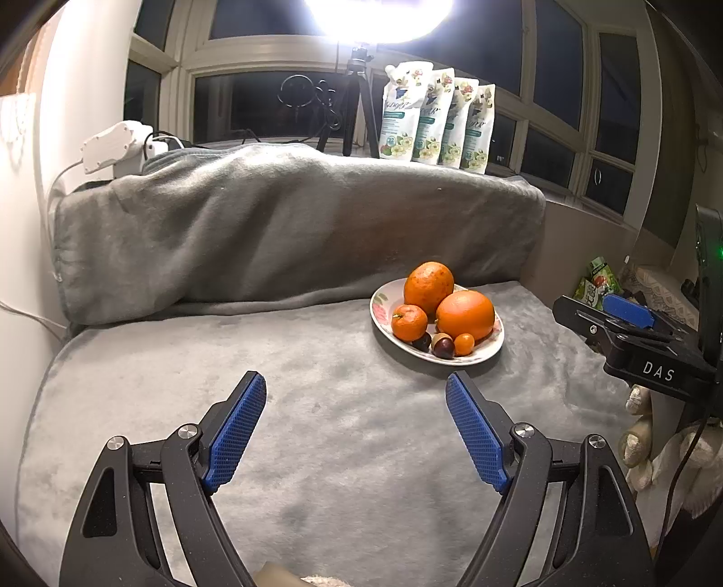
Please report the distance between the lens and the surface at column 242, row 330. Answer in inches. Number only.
12.8
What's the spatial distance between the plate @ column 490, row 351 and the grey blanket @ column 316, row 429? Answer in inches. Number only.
8.3
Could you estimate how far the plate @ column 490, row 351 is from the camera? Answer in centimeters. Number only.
29.2
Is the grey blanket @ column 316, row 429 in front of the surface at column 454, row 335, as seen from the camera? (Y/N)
Y.
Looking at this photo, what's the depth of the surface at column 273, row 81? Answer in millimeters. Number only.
773
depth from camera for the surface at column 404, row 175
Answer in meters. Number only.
0.334
